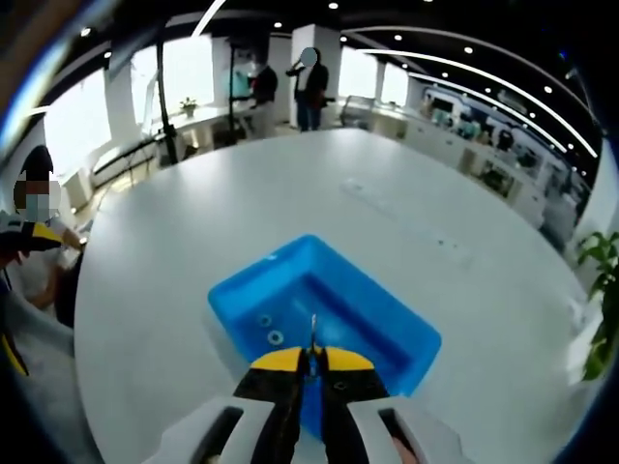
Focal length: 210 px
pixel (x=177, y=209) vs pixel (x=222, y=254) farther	Pixel (x=177, y=209)
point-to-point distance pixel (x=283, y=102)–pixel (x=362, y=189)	370.9 cm
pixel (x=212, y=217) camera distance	31.9 cm
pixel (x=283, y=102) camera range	306.4 cm
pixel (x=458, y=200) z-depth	44.2 cm
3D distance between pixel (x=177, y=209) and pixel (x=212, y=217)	10.0 cm
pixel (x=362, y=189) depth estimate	41.2 cm
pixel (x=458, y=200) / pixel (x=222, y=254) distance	56.4 cm
